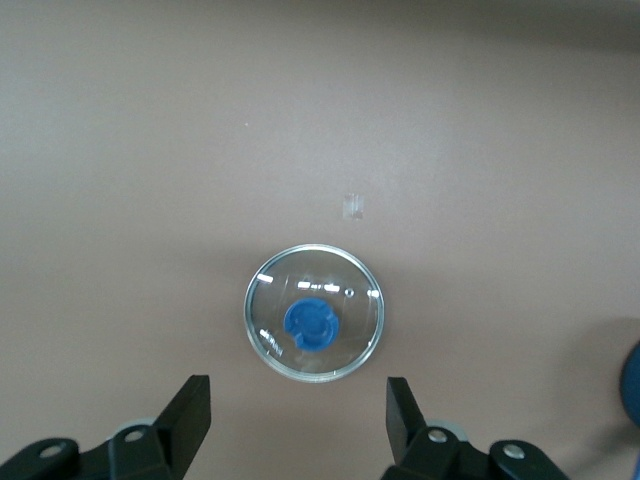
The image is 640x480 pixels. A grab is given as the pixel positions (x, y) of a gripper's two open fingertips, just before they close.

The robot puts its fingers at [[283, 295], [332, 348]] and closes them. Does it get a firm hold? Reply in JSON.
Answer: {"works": true}

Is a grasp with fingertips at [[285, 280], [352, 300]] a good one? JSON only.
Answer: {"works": false, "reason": "slips"}

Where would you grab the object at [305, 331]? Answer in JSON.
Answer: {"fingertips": [[278, 310], [347, 325]]}

